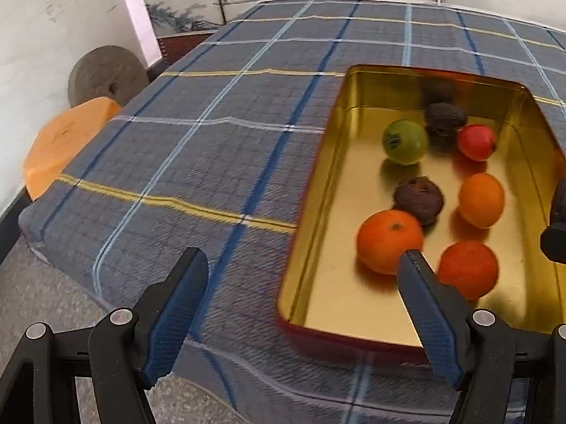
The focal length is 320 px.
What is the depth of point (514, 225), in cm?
19.3
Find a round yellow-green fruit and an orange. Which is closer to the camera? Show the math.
Round yellow-green fruit: pixel (404, 138), depth: about 22.7 cm
Orange: pixel (387, 234), depth: about 16.8 cm
Compare the depths: 16.8 < 22.7
Closer: orange
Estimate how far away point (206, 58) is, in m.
0.45
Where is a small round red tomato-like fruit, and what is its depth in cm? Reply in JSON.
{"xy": [476, 140], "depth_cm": 22.5}
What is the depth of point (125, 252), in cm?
21.4
